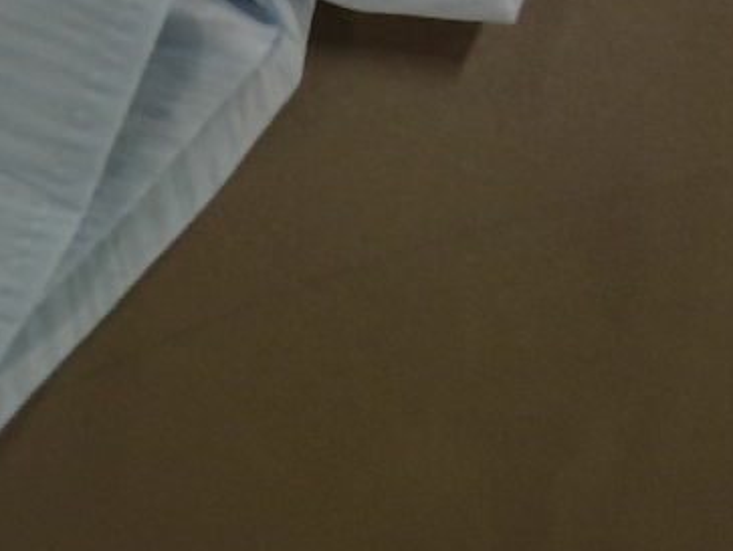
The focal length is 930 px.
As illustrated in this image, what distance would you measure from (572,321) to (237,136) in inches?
2.88

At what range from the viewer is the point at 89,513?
0.526 ft

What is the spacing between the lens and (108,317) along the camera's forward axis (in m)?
0.162

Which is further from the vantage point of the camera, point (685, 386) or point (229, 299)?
point (685, 386)

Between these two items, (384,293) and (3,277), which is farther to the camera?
(384,293)

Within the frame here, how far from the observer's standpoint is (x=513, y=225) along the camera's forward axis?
0.182 meters

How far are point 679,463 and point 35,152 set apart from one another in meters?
0.135

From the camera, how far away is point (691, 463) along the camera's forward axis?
19.0 cm

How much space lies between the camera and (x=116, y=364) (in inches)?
6.38

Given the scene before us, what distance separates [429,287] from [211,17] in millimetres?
64

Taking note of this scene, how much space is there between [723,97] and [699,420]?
6.4 centimetres

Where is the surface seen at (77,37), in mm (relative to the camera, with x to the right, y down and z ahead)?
(-50, -41, 157)

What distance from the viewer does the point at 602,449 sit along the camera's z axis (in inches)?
7.31

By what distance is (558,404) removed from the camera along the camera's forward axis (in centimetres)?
18.3

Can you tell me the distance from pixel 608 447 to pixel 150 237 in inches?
3.77

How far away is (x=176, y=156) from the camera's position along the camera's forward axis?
0.539 feet

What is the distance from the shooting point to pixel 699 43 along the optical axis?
0.193 m

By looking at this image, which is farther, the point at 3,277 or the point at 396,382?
the point at 396,382

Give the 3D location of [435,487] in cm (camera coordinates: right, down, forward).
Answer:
(1.2, 3.9, 17.7)

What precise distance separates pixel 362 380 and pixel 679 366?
0.063 meters

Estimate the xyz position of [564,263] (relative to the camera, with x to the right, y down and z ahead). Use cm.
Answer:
(3.8, -0.2, 18.4)
